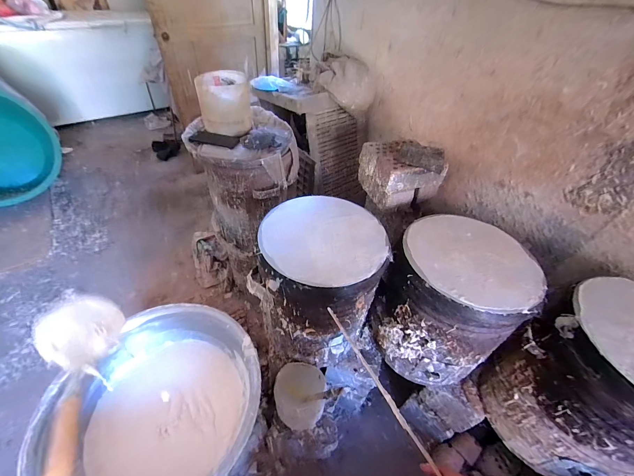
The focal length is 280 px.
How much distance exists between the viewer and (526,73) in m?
0.891

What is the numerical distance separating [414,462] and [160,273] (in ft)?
5.437

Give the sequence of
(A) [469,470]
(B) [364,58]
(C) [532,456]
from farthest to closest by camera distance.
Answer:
(B) [364,58], (A) [469,470], (C) [532,456]

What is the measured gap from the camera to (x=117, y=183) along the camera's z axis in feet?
7.401

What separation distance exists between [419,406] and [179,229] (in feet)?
5.999

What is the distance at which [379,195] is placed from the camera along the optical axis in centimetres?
104.0

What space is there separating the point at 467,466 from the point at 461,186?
110.4 cm

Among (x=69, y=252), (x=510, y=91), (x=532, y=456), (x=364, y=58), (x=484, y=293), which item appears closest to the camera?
(x=484, y=293)

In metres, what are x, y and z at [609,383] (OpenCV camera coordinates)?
(0.604, 0.300, 0.570)

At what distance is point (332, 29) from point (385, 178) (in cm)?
96.2

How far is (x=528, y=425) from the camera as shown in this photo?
30.19 inches

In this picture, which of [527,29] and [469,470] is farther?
[469,470]

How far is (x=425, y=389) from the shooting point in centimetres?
105.8

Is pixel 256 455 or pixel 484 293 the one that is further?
pixel 256 455

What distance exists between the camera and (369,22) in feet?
4.197

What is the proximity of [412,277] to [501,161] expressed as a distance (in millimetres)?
653

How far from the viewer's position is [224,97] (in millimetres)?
950

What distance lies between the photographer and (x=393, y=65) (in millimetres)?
1282

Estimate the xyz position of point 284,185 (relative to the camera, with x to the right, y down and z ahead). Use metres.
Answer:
(-0.122, -0.196, 1.038)

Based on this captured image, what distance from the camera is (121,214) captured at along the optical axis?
205.8cm

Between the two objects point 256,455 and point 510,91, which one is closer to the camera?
point 510,91

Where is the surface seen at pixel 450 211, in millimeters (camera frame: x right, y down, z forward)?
(612, -122, 1268)

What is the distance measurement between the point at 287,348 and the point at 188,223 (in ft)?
4.845
